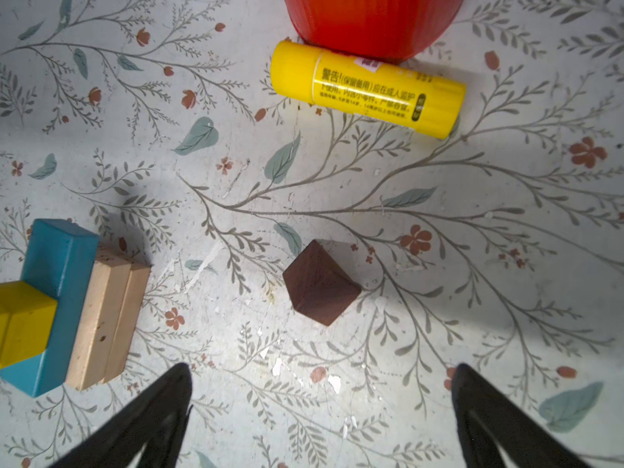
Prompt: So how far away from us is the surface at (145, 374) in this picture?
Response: 18.9 centimeters

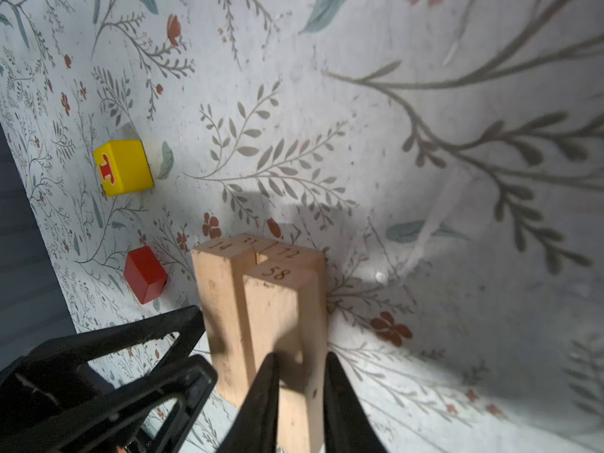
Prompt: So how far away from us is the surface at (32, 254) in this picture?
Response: 45.4 centimeters

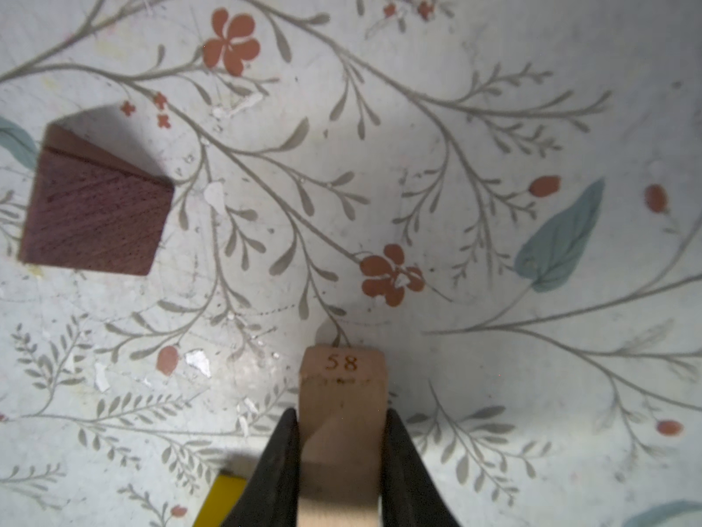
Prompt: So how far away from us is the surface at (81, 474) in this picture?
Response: 11.1 centimeters

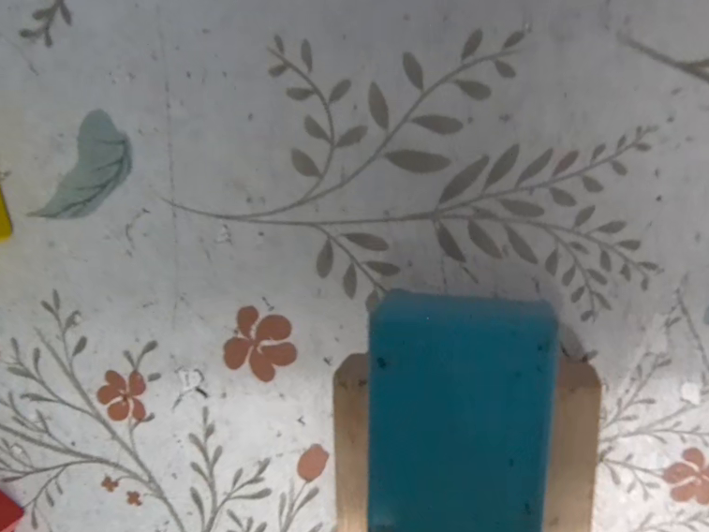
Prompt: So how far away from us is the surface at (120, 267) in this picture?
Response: 15.6 centimeters

